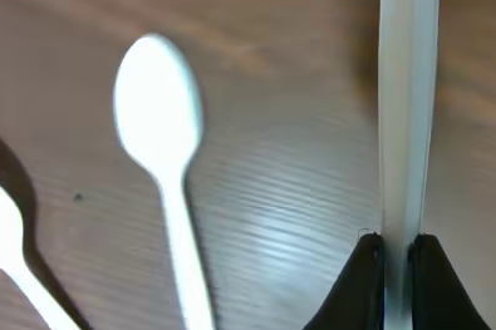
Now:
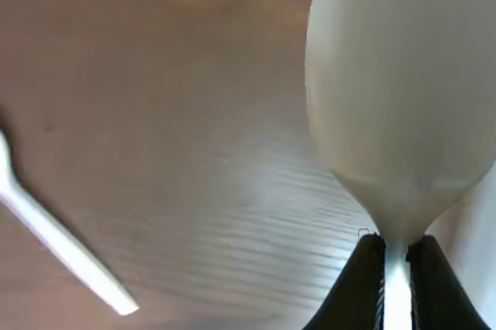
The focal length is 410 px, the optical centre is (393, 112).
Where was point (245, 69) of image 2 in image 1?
[307, 150]
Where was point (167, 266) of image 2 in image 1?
out of view
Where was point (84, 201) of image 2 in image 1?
[105, 283]
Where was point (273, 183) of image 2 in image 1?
[321, 280]
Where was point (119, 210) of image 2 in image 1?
[144, 296]
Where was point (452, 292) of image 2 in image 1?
on the gripper
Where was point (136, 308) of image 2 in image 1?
out of view
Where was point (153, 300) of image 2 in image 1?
out of view
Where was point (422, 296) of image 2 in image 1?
on the gripper
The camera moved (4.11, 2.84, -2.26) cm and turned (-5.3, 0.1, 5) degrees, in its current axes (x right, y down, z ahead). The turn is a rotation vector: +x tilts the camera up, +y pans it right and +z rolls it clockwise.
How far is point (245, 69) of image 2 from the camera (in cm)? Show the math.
Match in image 1: (307, 150)
Lens distortion: small
With the camera's turn undone = (307, 150) rotated by (5.3, -0.1, -5) degrees = (309, 119)
Disparity in x = 309 - 245 = 64 px
Pixels from centre = 309 - 393 = -84 px
Depth = (focal length * move right - pixels from centre * move ahead) / disparity = (410 * 4.11 - (-84) * (-2.26)) / 64 = (1685.1 - 189.84) / 64 = 1495.26 / 64 = 23.4 cm
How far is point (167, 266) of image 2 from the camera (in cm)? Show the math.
Match in image 1: out of view, so can't triangulate
Depth ~ 24.8 cm
